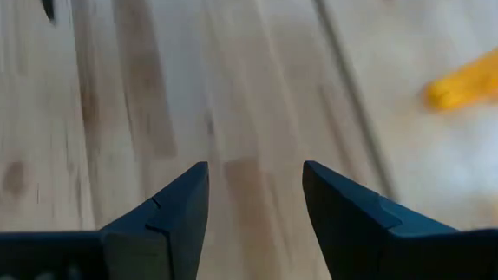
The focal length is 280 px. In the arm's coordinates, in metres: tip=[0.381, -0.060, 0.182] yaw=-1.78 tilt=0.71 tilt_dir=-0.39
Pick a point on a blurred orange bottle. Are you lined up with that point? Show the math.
Blurred orange bottle: at (467, 85)
Where the gripper would land, going straight down: (216, 202)
Gap right in the image ≈ 0.153 m
Gap up in the image ≈ 0.068 m
Image right, in the arm's axes = (cos(yaw), sin(yaw)) = (cos(-1.78), sin(-1.78)) = (-0.208, -0.978)
Image up, in the arm's axes = (-sin(yaw), cos(yaw)) = (0.978, -0.208)
Move = gap right × image right + gap up × image up = 0.153 × (-0.208, -0.978) + 0.068 × (0.978, -0.208) = (0.035, -0.164) m
New position = tip + move = (0.381, -0.060) + (0.035, -0.164) = (0.416, -0.224) m
Length of the move = √(0.035² + (-0.164)²) = 0.168 m
Lined up (within 0.02 m)? 0.168 ≥ 0.02, so no
